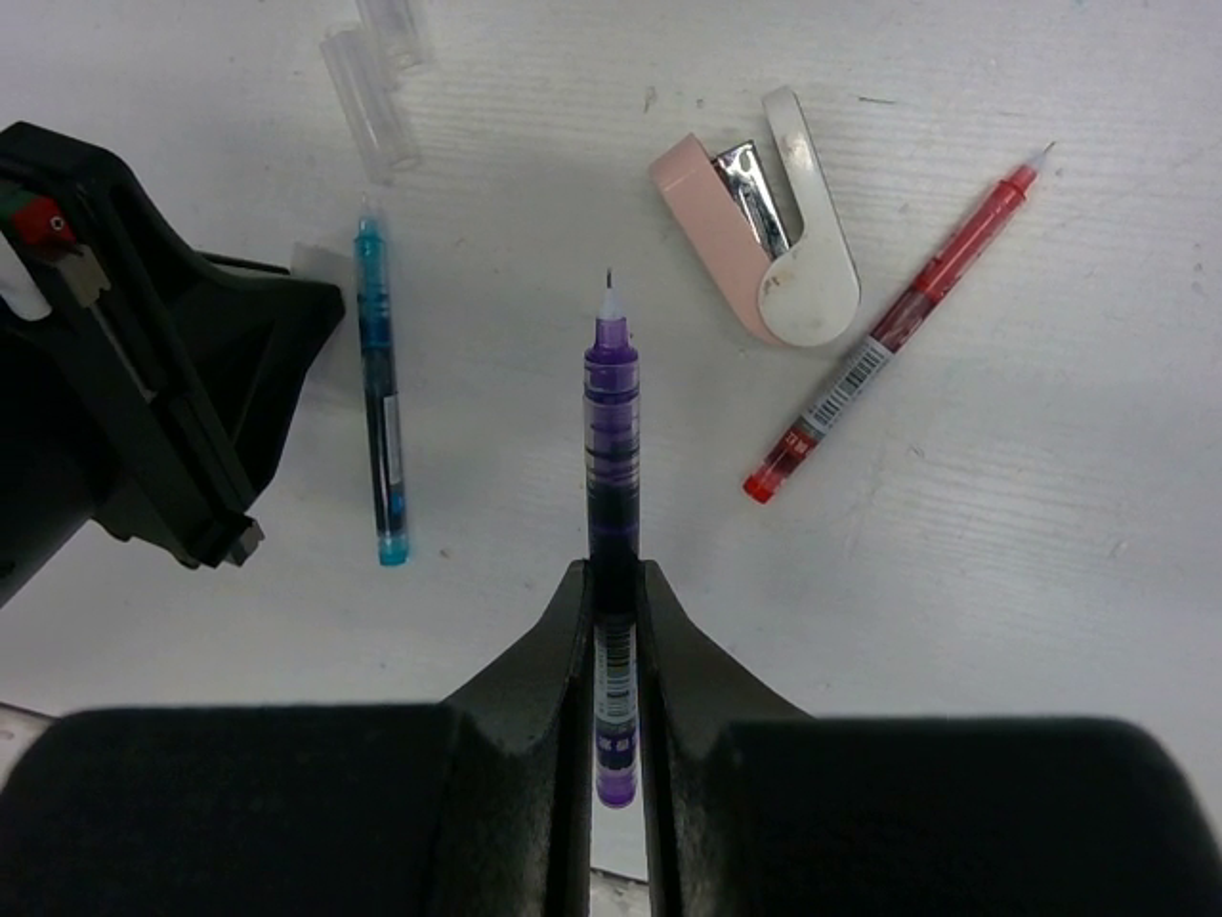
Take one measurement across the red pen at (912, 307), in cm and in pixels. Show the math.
True size ≈ 12.4 cm
Endpoints: (753, 495), (1050, 146)
Apparent size = sqrt((1050 - 753)^2 + (495 - 146)^2) = 458 px
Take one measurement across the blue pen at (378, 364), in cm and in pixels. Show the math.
True size ≈ 12.1 cm
Endpoints: (365, 201), (394, 565)
Apparent size = sqrt((394 - 365)^2 + (565 - 201)^2) = 365 px
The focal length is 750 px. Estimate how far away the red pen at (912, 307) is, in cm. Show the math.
Depth = focal length * true size / apparent size = 750 * 12.4 / 458 = 20.3 cm
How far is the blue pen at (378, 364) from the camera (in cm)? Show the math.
Depth = focal length * true size / apparent size = 750 * 12.1 / 365 = 24.9 cm
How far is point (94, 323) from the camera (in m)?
0.130
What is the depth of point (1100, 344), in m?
0.207
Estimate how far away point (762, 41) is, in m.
0.206
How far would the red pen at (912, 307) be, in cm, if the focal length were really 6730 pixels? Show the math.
Depth = focal length * true size / apparent size = 6730 * 12.4 / 458 = 182.2 cm
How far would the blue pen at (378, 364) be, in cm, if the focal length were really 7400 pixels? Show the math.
Depth = focal length * true size / apparent size = 7400 * 12.1 / 365 = 245.3 cm
